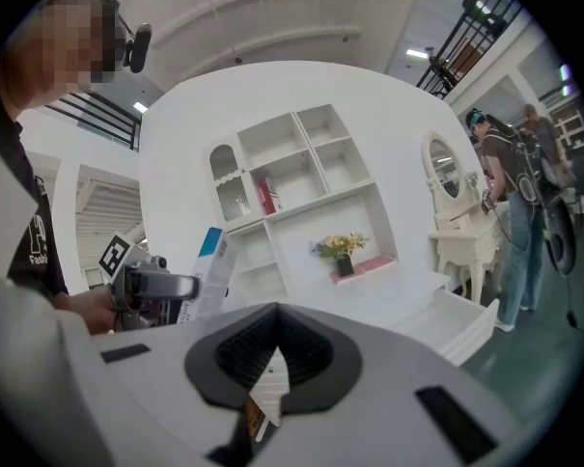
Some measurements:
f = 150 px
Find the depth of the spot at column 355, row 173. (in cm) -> 94 cm
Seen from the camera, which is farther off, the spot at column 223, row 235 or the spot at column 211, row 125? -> The spot at column 211, row 125
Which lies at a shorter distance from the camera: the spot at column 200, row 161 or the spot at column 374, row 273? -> The spot at column 374, row 273
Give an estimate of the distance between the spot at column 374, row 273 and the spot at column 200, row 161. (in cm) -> 166 cm
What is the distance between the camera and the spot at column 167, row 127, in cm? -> 120 cm
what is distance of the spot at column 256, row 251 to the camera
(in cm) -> 110 cm
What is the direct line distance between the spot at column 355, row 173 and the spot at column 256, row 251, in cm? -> 93 cm
